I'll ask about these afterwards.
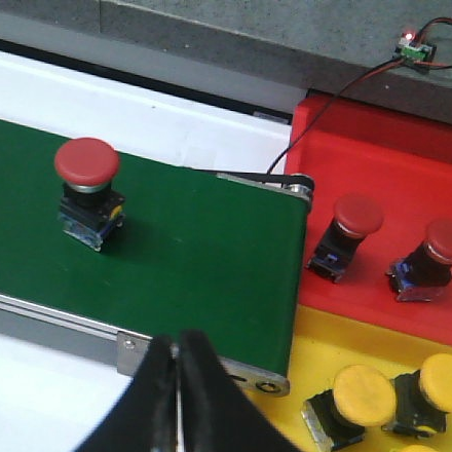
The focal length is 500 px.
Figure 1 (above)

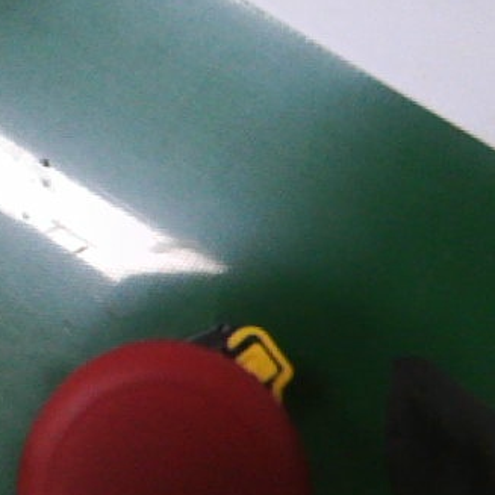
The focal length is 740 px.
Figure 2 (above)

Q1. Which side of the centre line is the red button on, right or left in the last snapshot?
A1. Left.

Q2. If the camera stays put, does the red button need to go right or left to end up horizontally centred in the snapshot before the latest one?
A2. Right.

